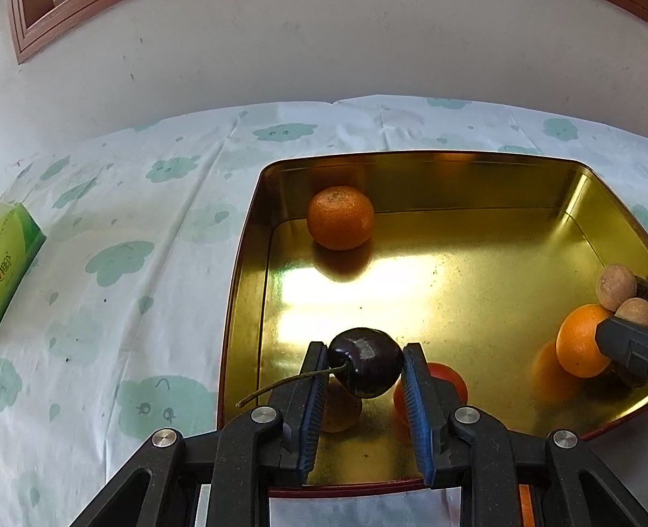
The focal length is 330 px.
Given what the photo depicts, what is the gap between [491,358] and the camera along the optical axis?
15.0cm

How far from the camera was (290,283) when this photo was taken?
19.6 cm

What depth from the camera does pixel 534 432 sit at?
0.394 ft

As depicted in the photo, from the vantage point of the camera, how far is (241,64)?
1.513 feet

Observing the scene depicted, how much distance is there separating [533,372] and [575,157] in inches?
11.26

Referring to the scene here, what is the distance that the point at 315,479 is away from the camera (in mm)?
122

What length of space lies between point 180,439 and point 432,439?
6.0 centimetres

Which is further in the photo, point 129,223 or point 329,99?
point 329,99

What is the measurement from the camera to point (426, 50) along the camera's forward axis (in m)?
0.42

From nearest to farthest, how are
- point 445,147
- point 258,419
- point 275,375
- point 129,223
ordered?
point 258,419
point 275,375
point 129,223
point 445,147

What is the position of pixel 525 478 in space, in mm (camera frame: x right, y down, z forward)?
(45, 51, 55)

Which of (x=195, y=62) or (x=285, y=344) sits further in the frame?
(x=195, y=62)

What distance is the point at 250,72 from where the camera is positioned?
470 millimetres

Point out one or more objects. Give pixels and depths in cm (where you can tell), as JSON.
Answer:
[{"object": "dark cherry", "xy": [368, 359], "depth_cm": 10.5}, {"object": "gold tin tray", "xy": [469, 181], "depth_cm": 20.8}, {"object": "orange fruit", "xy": [525, 520]}, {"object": "mandarin", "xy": [339, 218], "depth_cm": 19.1}]

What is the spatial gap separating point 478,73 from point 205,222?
1.560ft

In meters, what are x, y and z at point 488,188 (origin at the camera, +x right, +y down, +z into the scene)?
(0.116, -0.054, 0.211)

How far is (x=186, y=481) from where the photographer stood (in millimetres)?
62

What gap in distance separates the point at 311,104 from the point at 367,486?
39.2 centimetres
